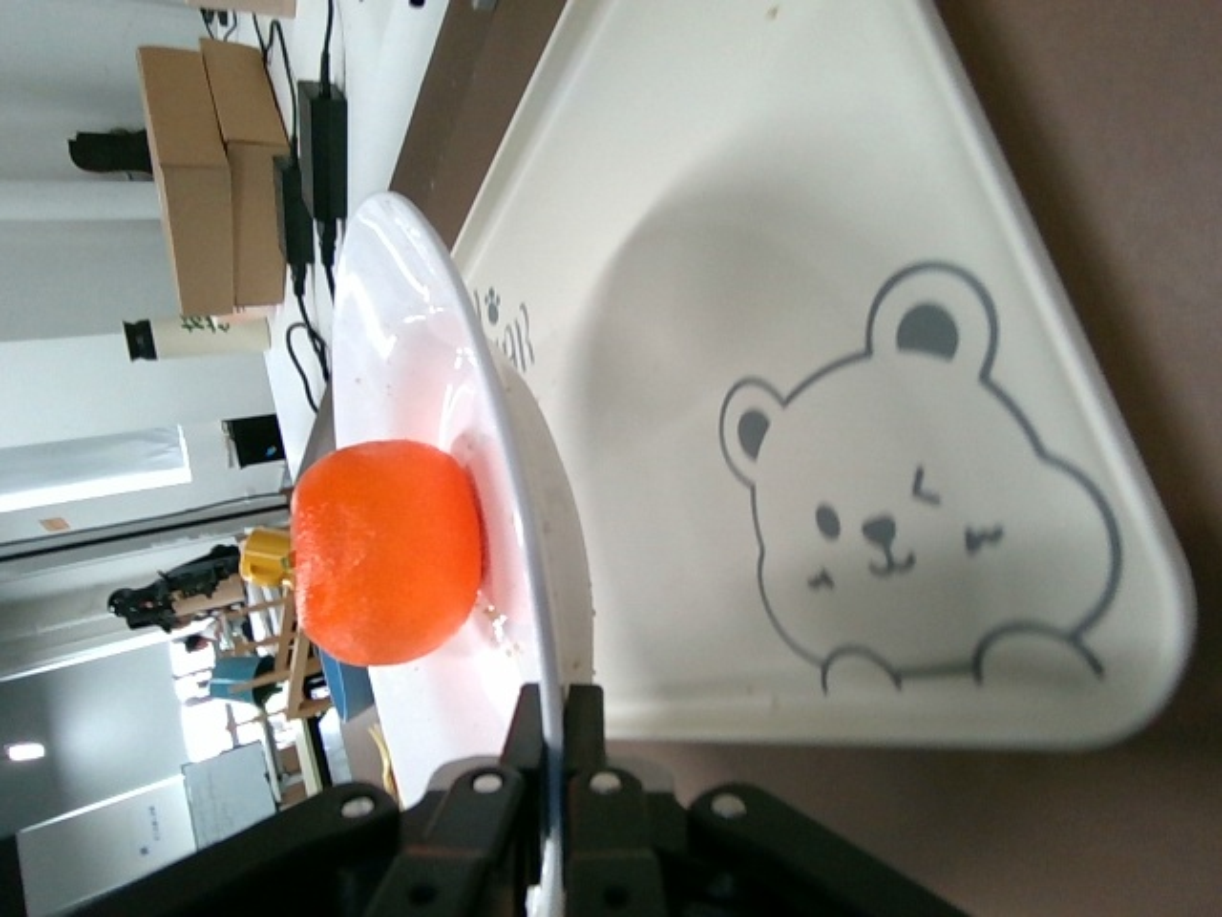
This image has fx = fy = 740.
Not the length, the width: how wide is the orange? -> Looks like 57 millimeters.
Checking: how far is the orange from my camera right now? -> Depth: 224 millimeters.
